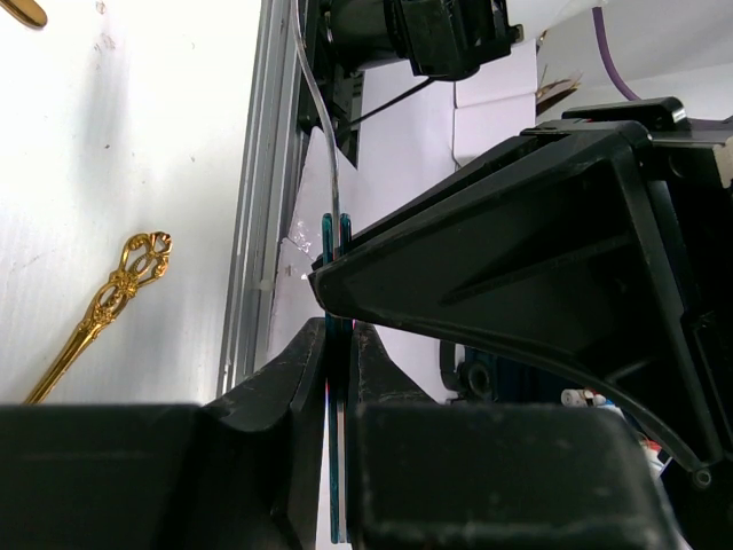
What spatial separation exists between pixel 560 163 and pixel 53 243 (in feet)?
0.645

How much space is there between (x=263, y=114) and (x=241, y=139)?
34 mm

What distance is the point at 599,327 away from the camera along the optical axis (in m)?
0.124

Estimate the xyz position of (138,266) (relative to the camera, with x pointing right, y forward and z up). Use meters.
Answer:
(-0.111, 0.225, 0.007)

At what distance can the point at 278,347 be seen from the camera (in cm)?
32.2

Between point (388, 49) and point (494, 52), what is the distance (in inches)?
3.42

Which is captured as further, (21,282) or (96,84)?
(96,84)

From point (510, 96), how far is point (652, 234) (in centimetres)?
72.3

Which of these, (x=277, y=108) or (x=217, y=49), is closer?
(x=217, y=49)

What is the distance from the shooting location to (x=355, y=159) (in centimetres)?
44.4

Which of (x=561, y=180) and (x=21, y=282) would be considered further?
(x=21, y=282)

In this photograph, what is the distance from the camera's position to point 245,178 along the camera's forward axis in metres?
0.301

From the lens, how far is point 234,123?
29.2cm

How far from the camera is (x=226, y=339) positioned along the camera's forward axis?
28.3 cm

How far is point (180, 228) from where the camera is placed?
0.251 metres

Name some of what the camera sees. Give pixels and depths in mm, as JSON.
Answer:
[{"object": "thin iridescent blue utensil", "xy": [333, 252], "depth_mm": 133}]

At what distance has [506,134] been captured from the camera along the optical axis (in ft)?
2.411

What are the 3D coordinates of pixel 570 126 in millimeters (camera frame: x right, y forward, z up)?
(57, 120, 41)
